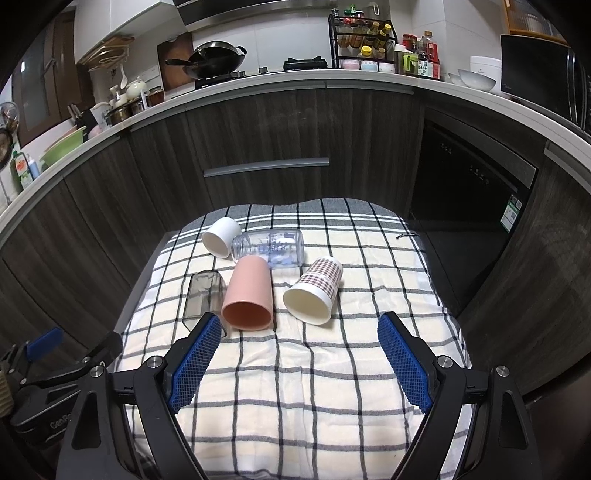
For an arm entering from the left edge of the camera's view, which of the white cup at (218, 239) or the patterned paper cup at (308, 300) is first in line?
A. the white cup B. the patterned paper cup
A
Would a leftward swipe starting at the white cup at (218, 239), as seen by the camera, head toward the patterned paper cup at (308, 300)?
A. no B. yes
A
